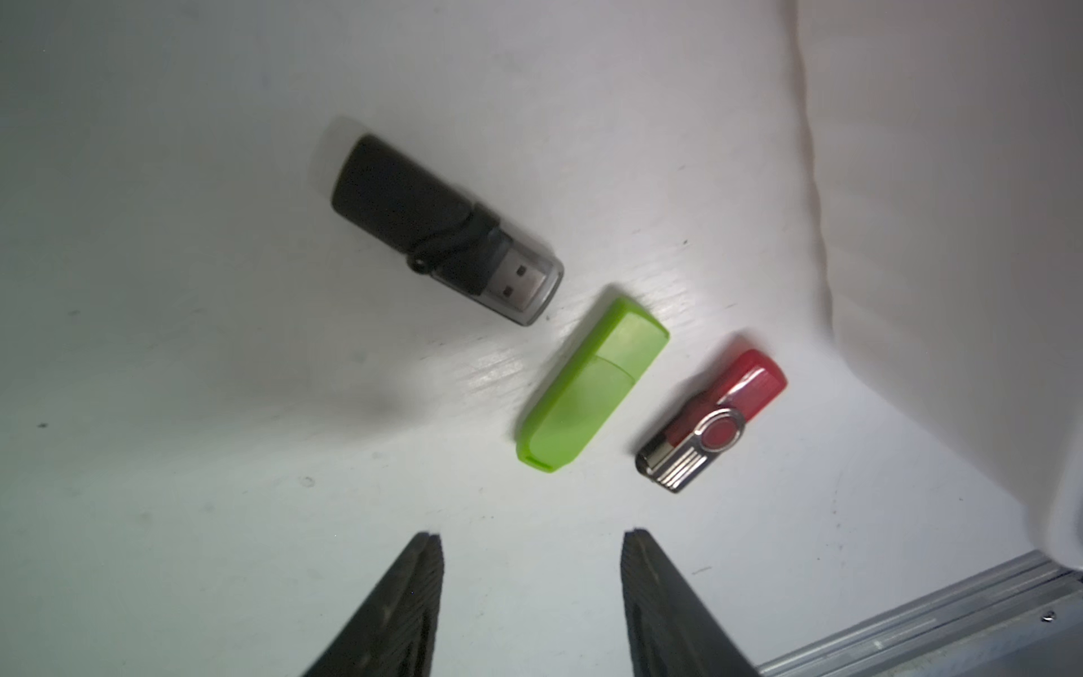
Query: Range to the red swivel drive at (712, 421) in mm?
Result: around 123 mm
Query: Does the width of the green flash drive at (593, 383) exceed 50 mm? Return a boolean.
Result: false
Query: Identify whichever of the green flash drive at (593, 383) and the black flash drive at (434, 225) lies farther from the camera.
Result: the green flash drive
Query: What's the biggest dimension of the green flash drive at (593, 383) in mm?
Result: around 59 mm
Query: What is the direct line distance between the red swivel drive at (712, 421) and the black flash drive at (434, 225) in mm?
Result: around 101 mm
